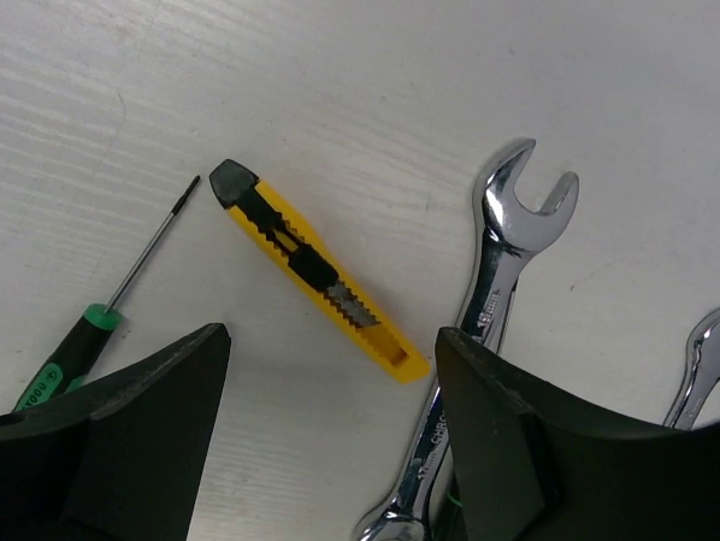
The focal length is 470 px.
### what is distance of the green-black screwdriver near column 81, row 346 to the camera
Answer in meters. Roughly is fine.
0.13

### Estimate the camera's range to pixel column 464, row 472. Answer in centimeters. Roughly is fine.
11

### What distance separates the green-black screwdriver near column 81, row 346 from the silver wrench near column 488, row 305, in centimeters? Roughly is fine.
13

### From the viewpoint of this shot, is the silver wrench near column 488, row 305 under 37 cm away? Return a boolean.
true

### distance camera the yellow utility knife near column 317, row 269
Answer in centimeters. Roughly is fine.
15

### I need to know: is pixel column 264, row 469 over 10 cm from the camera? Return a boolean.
true

